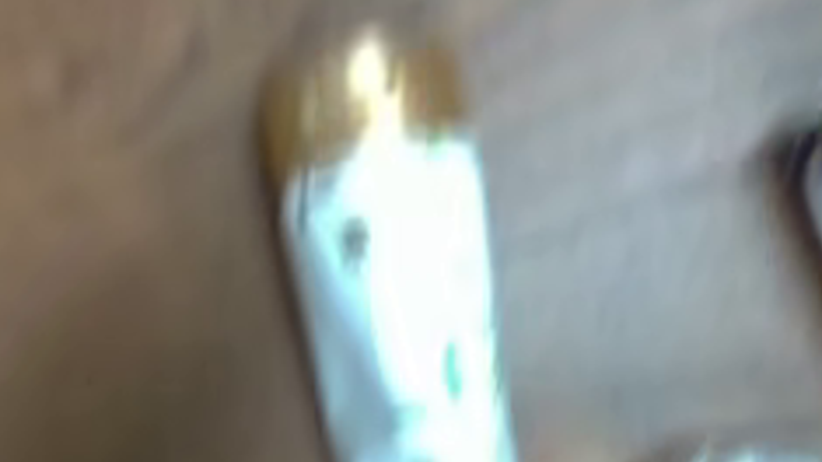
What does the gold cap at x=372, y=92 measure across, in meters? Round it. About 0.02 meters, judging by the image.
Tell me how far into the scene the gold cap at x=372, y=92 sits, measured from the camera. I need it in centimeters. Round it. The depth is 25 centimeters.
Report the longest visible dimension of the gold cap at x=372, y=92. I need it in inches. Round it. I'd say 2 inches.
